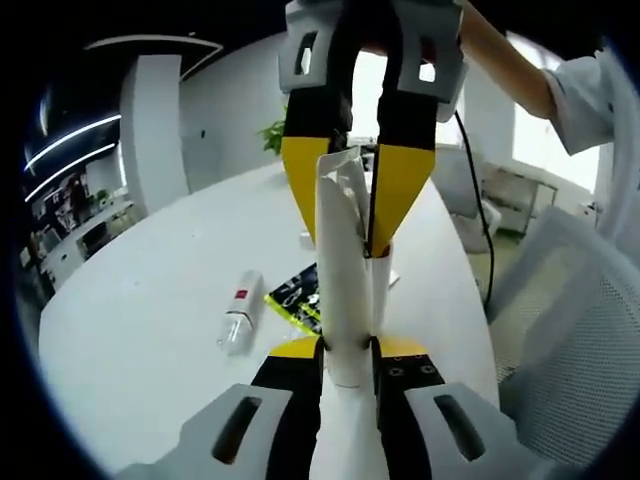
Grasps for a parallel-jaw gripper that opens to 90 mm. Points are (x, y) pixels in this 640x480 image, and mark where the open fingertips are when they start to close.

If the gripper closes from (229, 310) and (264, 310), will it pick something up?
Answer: Yes

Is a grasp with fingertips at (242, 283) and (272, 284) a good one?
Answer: No

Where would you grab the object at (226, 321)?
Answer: [[231, 293], [276, 291]]

